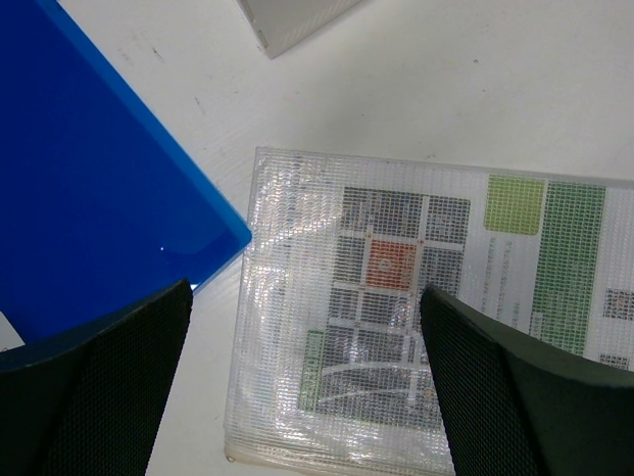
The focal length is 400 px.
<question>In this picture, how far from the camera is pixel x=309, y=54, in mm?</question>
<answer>306 millimetres</answer>
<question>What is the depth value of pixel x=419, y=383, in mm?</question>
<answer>284 millimetres</answer>
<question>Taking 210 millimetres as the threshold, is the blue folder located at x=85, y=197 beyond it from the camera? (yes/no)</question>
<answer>yes</answer>
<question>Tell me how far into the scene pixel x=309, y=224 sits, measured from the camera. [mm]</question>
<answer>299 millimetres</answer>
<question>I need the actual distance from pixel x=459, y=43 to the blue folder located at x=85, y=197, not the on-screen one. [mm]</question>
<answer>314 millimetres</answer>
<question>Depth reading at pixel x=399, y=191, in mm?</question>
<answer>291 millimetres</answer>
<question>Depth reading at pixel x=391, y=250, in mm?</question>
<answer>290 millimetres</answer>
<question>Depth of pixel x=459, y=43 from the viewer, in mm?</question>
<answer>293 millimetres</answer>
